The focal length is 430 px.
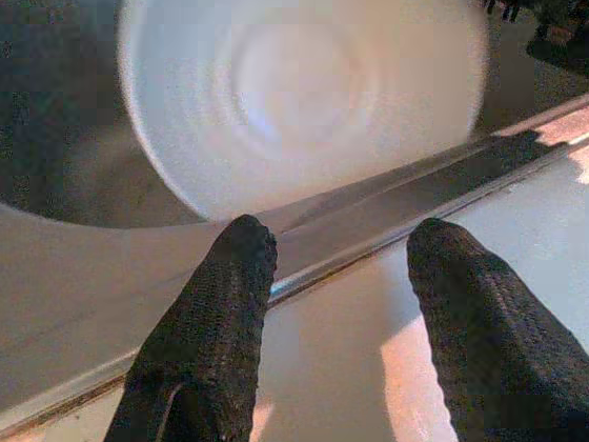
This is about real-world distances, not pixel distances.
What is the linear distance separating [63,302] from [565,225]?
167 millimetres

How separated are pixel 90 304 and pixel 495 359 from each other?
0.099m

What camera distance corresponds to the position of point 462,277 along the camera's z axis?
7.5 centimetres

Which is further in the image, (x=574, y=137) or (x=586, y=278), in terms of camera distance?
(x=574, y=137)

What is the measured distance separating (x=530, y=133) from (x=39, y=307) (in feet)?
0.636

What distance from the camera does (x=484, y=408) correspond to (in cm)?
6.6

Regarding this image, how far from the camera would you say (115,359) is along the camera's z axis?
0.107 m

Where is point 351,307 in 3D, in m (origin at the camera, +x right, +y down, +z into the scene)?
(0.017, 0.025, 0.125)

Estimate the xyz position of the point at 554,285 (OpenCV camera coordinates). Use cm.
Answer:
(8.5, 2.1, 13.8)

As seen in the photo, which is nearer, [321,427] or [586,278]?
[321,427]

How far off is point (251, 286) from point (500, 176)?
0.416 feet

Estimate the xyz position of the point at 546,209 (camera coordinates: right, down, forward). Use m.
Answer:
(0.095, -0.004, 0.158)

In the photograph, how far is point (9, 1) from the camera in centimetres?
33.3

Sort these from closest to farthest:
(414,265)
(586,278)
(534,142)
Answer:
(414,265), (586,278), (534,142)

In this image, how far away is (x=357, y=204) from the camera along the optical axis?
14.9 centimetres

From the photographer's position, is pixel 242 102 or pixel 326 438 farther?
pixel 242 102

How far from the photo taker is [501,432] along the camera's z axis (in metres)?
0.062

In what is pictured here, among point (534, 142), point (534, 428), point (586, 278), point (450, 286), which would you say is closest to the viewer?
point (534, 428)

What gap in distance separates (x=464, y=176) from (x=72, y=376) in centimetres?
14.4

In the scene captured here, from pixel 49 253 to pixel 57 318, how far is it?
0.073 feet

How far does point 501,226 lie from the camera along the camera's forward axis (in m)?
0.152

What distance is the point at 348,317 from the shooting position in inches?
4.86

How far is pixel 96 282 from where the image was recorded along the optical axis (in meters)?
0.118
